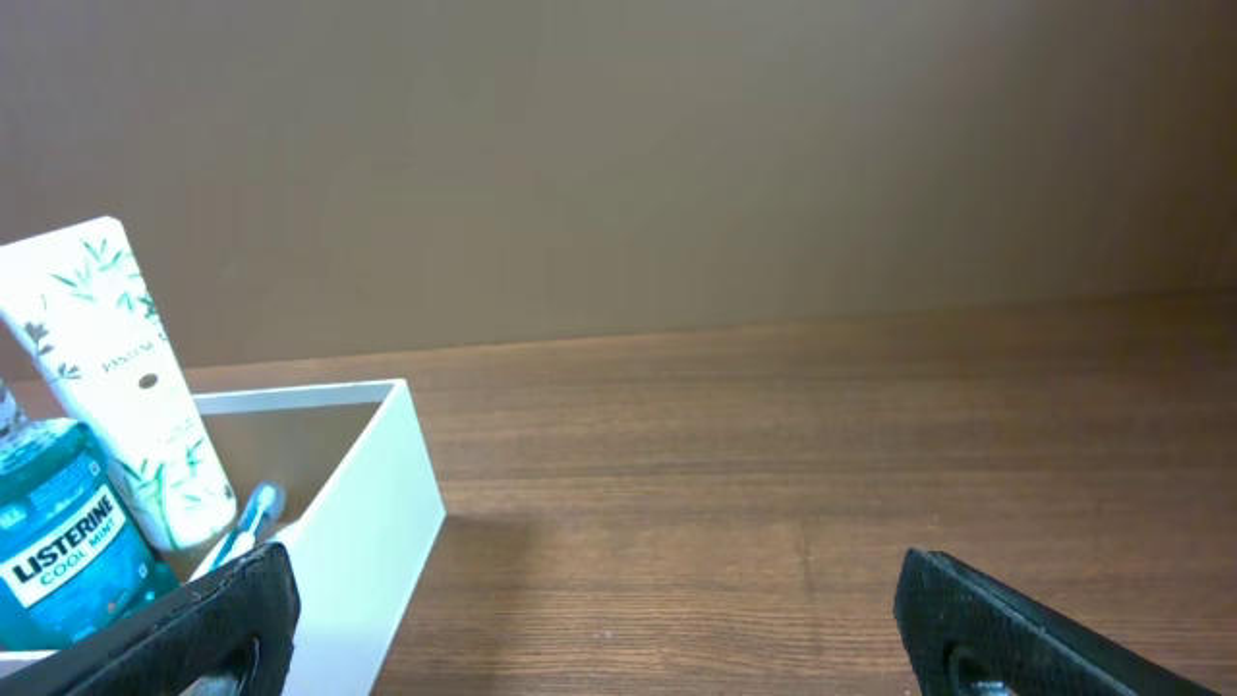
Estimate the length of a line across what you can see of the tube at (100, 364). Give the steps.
Physical span ~ 18.2 cm
Edge pixels: (45, 234), (178, 547)
Apparent span = sqrt((178 - 45)**2 + (547 - 234)**2) = 340 px
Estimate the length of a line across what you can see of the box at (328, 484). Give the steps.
Physical span ~ 16.3 cm
Edge pixels: (299, 387), (382, 659)
Apparent span = sqrt((382 - 299)**2 + (659 - 387)**2) = 284 px
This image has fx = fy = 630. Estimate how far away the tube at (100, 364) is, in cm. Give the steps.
Distance from the camera = focal length * physical span / apparent span = 630 * 18.2 / 340 = 33.7 cm
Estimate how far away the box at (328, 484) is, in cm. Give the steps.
Distance from the camera = focal length * physical span / apparent span = 630 * 16.3 / 284 = 36.2 cm
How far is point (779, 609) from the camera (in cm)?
31.1
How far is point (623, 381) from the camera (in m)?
0.54
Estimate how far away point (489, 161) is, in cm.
55.7
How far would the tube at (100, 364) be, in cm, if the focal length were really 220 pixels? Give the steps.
Distance from the camera = focal length * physical span / apparent span = 220 * 18.2 / 340 = 11.8 cm
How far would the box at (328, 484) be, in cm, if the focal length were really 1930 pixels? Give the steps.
Distance from the camera = focal length * physical span / apparent span = 1930 * 16.3 / 284 = 110.8 cm
